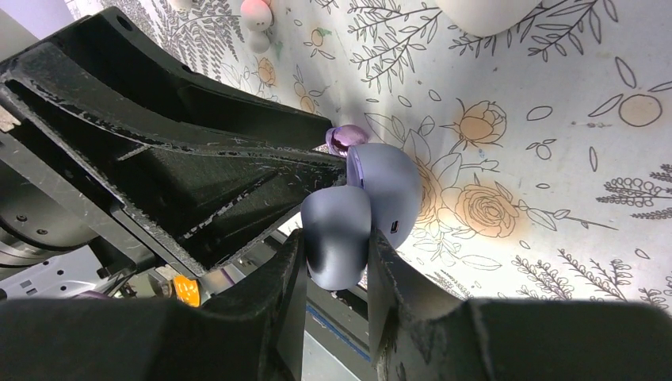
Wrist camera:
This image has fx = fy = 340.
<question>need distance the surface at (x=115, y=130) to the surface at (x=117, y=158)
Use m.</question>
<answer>They're about 0.016 meters apart.</answer>
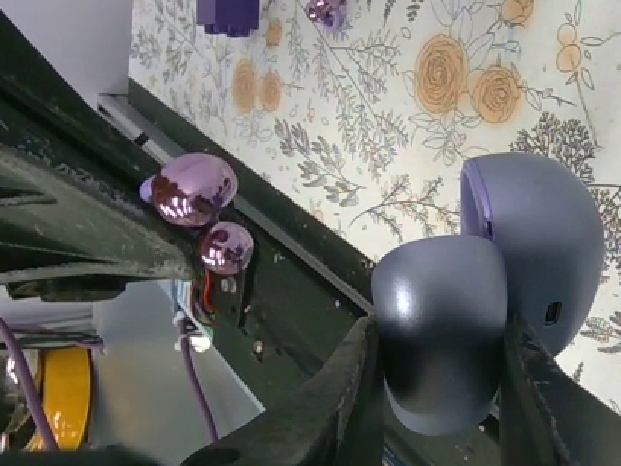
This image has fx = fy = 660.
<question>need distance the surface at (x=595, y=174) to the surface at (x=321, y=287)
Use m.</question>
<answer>They're about 0.220 meters apart.</answer>
